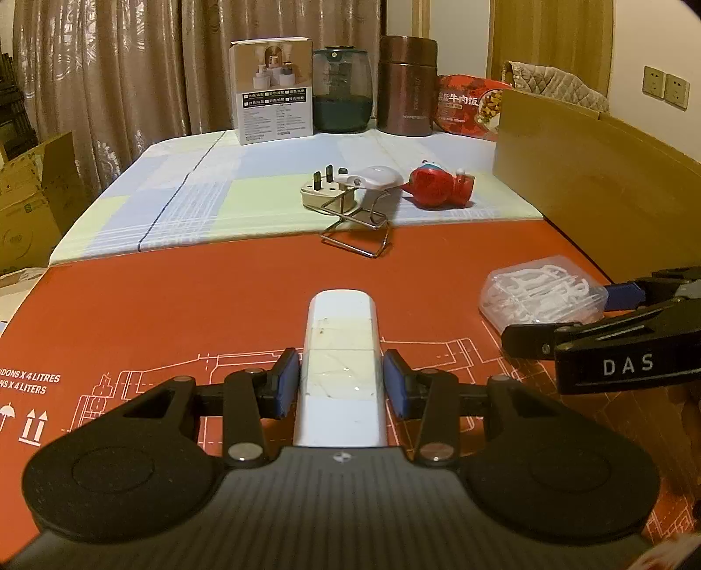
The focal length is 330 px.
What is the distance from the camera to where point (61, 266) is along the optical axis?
24.8 centimetres

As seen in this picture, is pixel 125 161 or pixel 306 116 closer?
pixel 306 116

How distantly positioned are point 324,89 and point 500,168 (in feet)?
1.06

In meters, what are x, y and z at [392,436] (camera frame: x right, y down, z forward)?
(0.022, 0.070, 0.132)

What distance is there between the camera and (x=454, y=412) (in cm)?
7.5

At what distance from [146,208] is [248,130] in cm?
24.7

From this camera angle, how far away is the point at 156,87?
1107mm

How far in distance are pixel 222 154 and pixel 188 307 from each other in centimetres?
35.1

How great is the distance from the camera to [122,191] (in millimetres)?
378

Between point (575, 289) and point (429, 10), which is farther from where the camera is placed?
point (429, 10)

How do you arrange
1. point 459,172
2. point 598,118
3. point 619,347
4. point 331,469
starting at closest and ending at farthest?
point 331,469 → point 619,347 → point 459,172 → point 598,118

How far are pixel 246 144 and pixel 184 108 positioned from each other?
100.1 centimetres

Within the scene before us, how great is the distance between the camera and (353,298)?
0.607 ft

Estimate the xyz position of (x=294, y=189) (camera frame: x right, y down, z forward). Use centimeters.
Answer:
(-5.4, -10.0, 35.6)

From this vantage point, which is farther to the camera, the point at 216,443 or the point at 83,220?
the point at 83,220

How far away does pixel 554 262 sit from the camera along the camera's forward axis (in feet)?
0.68

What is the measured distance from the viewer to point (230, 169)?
16.36 inches

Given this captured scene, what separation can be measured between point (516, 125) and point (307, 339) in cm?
36.3

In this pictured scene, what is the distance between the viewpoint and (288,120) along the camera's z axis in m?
0.51

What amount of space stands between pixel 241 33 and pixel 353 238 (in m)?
1.36

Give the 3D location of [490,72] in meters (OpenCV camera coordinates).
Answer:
(0.353, -0.489, 0.606)

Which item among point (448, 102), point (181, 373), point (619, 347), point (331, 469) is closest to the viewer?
point (331, 469)

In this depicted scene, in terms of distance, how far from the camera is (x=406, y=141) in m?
0.53
